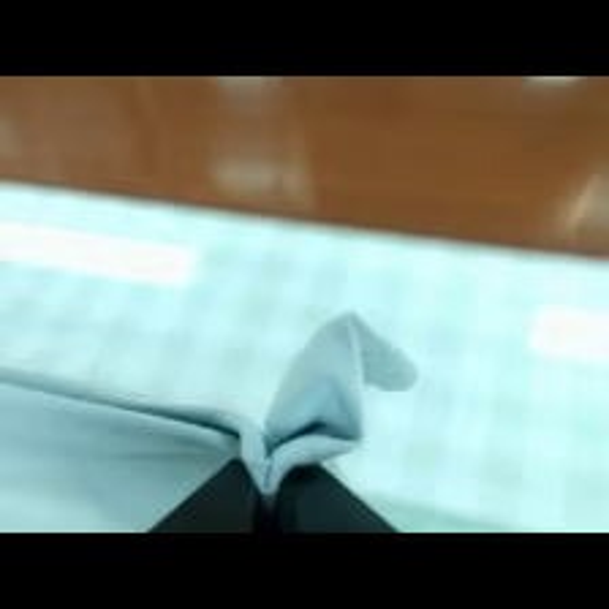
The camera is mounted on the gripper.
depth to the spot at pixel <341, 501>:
14.6 cm.
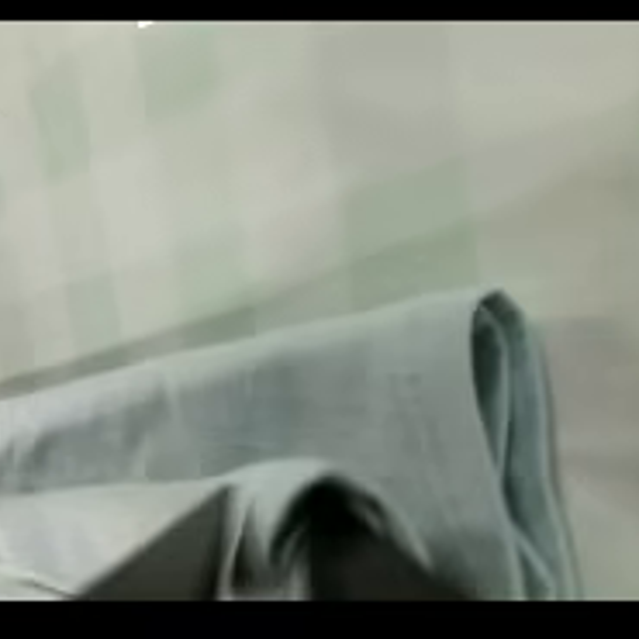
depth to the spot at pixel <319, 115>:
21.9 cm.
